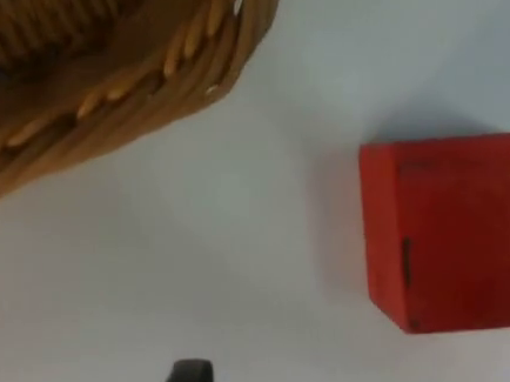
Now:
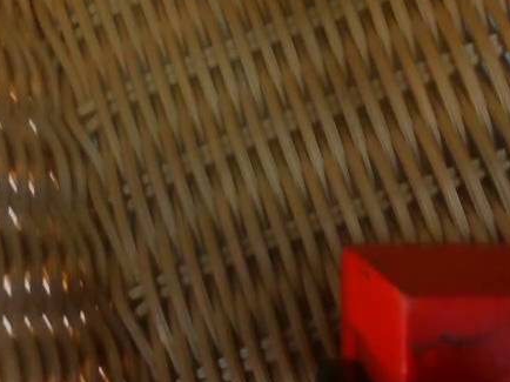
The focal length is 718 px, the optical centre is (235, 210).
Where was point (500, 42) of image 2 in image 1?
out of view
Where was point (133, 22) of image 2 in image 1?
out of view
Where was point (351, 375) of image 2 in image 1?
on the gripper
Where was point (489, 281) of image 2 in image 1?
on the gripper
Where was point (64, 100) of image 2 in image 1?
out of view
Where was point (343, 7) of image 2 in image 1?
out of view
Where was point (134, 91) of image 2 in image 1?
out of view
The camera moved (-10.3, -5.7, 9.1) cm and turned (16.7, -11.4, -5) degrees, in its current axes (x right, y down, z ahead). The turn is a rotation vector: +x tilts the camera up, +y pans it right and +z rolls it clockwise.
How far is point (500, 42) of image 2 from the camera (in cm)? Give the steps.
Match in image 1: out of view, so can't triangulate
Estimated depth ≈ 16.5 cm
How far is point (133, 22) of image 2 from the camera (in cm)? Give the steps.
Match in image 1: out of view, so can't triangulate
Estimated depth ≈ 18.3 cm
